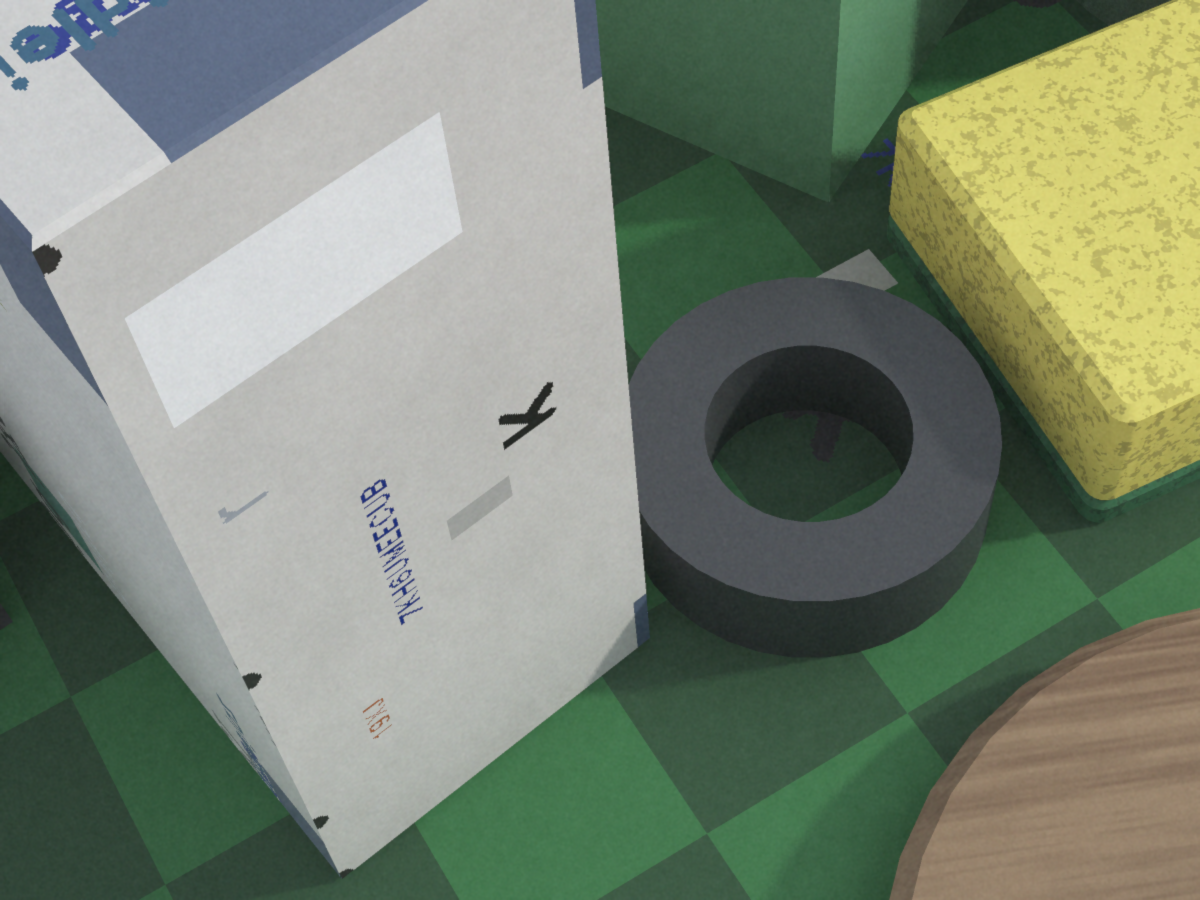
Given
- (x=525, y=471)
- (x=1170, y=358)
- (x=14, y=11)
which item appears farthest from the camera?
(x=1170, y=358)

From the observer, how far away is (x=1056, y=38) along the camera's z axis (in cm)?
37.3

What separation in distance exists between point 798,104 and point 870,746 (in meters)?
0.11

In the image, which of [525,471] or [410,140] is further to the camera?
[525,471]

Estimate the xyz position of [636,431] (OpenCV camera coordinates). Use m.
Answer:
(0.006, -0.003, 0.311)

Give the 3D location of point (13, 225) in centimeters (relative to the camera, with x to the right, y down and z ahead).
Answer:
(-4.9, -1.9, 16.7)

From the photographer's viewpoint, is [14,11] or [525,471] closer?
[14,11]

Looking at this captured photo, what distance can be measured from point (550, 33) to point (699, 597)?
130 mm

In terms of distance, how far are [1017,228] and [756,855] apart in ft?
0.34

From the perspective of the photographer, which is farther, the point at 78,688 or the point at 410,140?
the point at 78,688

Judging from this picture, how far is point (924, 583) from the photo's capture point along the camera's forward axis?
0.30 meters

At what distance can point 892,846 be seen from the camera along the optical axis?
29.4 centimetres

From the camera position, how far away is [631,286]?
1.145 feet

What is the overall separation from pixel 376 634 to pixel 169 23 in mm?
96

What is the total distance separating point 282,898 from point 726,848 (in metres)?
0.07

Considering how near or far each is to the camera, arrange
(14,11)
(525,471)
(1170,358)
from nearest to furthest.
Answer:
1. (14,11)
2. (525,471)
3. (1170,358)

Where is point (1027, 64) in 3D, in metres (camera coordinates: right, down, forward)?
(0.069, -0.063, 0.327)

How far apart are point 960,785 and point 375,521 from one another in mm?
100

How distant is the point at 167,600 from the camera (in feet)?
0.83

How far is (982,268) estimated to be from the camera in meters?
0.32

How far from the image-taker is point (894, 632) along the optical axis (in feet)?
1.01

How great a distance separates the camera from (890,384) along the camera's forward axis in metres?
0.31

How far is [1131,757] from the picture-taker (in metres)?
0.28
